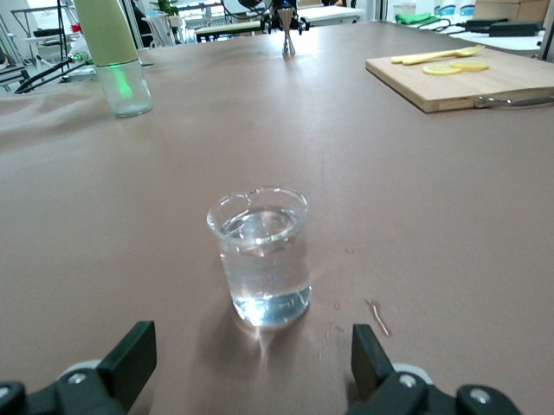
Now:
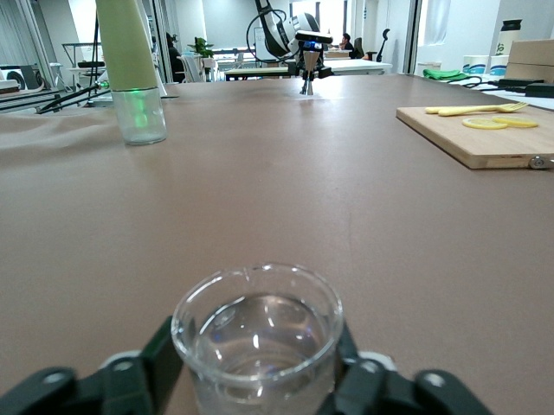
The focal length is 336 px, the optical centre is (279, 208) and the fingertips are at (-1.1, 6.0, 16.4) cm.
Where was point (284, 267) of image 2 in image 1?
[271, 189]
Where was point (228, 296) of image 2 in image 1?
[237, 211]
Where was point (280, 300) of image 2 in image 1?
[271, 213]
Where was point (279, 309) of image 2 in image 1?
[270, 220]
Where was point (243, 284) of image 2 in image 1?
[245, 203]
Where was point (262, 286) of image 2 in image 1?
[258, 203]
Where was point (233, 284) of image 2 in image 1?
[238, 203]
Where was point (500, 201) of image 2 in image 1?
[445, 138]
